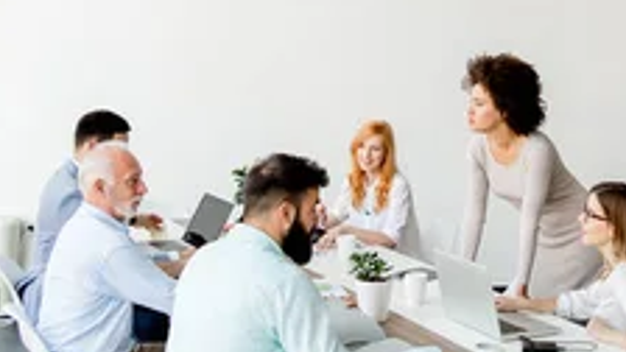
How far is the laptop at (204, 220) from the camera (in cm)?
518.4
